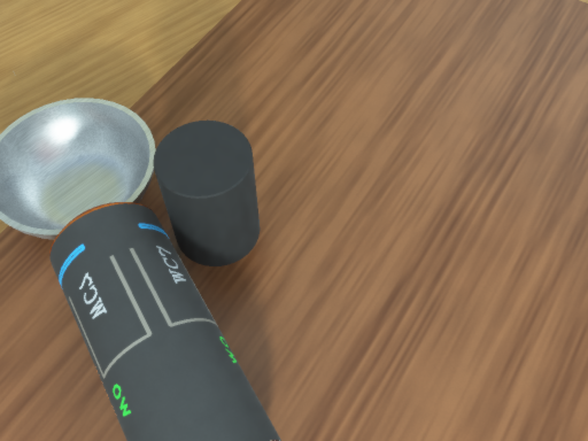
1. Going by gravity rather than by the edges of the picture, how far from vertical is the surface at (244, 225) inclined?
0 deg.
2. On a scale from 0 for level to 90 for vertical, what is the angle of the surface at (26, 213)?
47 deg.
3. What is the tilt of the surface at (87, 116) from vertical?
24 deg.
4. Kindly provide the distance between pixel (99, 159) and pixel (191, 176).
4 inches.
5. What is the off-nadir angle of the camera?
33 deg.
